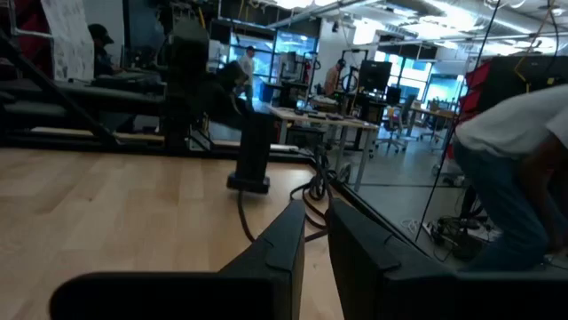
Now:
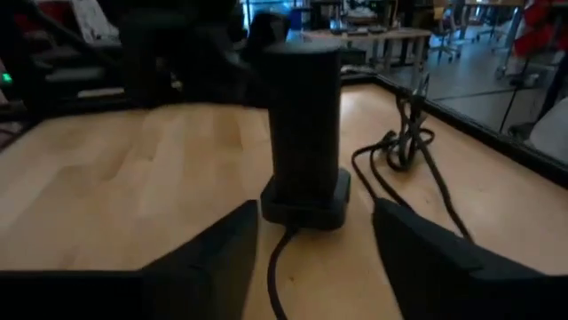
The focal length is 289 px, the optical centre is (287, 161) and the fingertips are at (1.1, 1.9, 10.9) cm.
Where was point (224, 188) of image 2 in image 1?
[152, 235]
